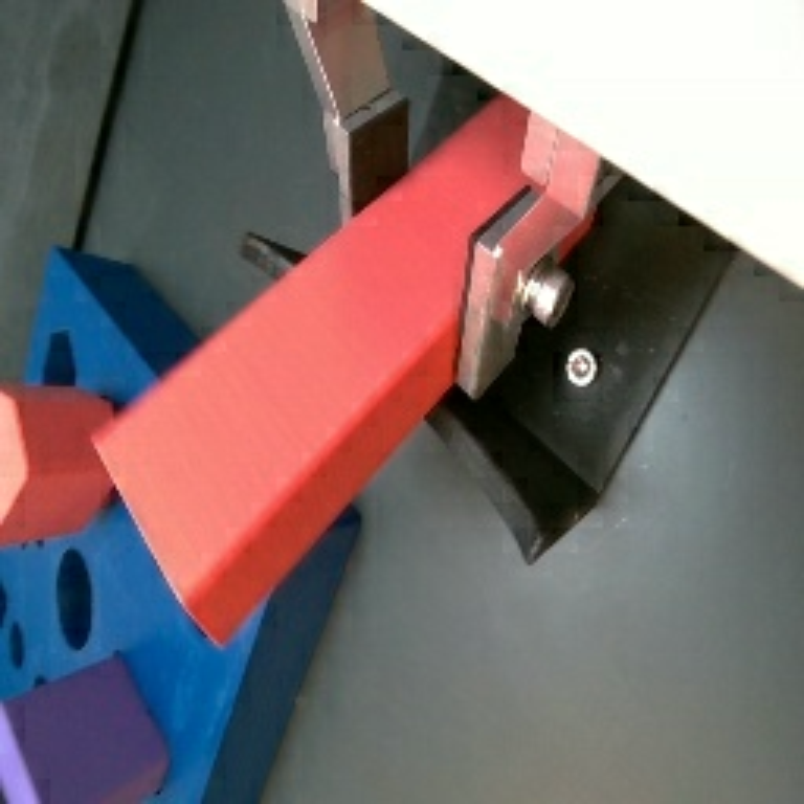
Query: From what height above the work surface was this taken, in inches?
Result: 7.4 inches
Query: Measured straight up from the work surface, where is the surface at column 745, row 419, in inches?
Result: 0.0 inches
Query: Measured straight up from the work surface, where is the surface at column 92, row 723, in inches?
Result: 2.9 inches
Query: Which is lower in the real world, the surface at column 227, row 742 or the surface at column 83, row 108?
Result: The surface at column 83, row 108
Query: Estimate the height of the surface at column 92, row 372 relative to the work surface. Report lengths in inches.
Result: 2.0 inches
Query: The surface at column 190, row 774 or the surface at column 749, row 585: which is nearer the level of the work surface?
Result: The surface at column 749, row 585
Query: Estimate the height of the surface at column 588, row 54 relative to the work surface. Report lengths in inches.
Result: 4.7 inches
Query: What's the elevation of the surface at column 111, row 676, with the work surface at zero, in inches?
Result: 2.3 inches
